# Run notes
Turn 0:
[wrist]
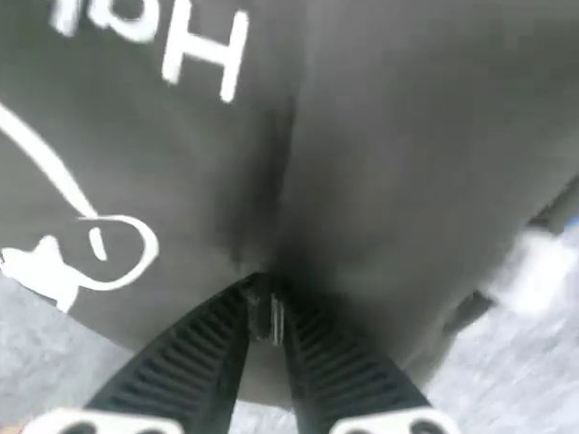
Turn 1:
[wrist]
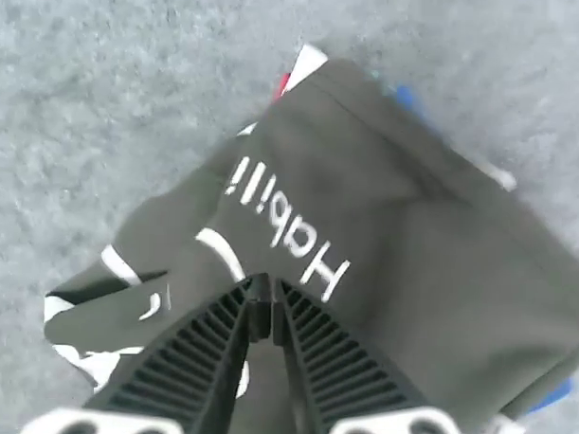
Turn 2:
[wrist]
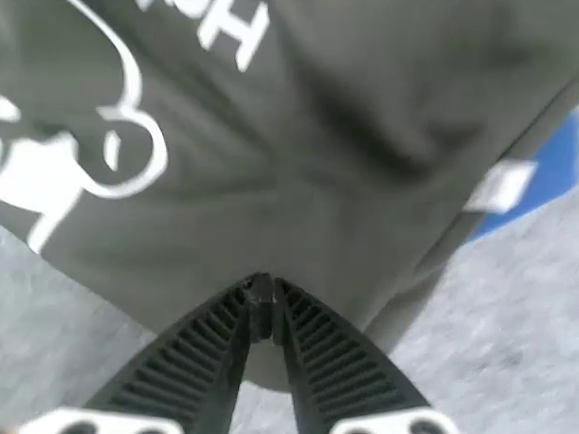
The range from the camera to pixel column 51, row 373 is 23 cm.
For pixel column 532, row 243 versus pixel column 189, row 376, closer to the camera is pixel column 189, row 376.
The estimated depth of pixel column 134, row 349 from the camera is 23 cm.
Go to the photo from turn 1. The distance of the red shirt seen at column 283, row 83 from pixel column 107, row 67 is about 9 cm.
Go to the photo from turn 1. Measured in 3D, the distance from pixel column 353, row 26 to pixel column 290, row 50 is 4 cm.
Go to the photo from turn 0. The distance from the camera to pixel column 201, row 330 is 10 cm.
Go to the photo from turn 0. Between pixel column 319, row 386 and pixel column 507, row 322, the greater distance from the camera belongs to pixel column 507, row 322.
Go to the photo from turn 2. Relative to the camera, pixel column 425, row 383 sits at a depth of 25 cm.
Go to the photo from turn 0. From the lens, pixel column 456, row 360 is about 23 cm away.
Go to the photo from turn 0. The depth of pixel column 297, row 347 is 10 cm.
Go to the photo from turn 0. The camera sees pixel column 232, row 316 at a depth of 11 cm.
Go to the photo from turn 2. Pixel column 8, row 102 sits 17 cm from the camera.
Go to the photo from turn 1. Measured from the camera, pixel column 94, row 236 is 22 cm away.
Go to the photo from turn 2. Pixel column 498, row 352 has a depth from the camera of 25 cm.
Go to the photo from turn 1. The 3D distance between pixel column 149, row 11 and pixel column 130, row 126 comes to 6 cm.
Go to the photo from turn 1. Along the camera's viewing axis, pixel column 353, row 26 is 23 cm out.
